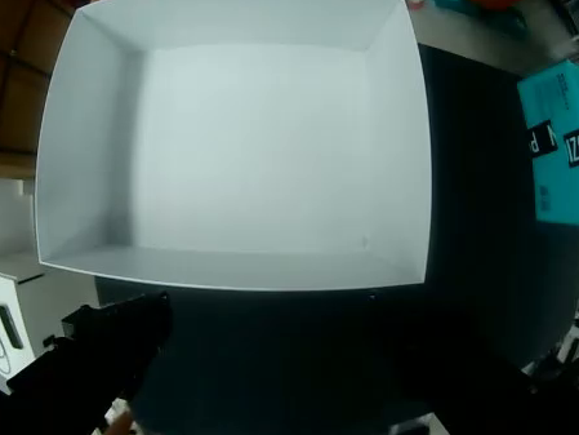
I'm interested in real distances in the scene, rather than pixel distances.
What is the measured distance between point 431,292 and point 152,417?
52.5 cm

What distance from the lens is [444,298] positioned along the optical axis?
0.38 m

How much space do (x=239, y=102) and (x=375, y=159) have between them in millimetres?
192

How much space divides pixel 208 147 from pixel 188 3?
187 mm

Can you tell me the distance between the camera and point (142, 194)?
0.33m

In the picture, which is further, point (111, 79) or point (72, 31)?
point (111, 79)

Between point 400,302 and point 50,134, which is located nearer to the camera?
point 50,134

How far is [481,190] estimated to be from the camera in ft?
1.21

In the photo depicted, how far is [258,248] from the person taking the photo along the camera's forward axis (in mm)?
345

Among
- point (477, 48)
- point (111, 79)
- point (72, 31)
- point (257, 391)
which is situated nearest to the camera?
point (72, 31)

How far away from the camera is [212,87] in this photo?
32.5 centimetres

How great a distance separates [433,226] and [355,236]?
0.13 meters

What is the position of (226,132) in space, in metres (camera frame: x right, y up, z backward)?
(-0.080, 0.109, -0.331)

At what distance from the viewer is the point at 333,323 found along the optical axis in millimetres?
361

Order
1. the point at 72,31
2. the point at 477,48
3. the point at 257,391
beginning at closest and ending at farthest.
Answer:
the point at 72,31 < the point at 257,391 < the point at 477,48

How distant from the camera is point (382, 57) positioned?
28.2 centimetres

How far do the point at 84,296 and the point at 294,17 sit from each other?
108.1cm

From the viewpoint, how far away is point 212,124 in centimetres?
32.9

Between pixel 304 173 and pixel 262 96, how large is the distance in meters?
0.12

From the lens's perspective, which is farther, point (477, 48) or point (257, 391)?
point (477, 48)

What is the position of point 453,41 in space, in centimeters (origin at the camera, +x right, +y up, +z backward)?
(95.8, 95.8, -109.6)

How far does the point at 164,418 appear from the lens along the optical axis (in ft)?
1.16

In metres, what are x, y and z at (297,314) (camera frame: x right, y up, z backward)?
(0.012, -0.132, -0.356)
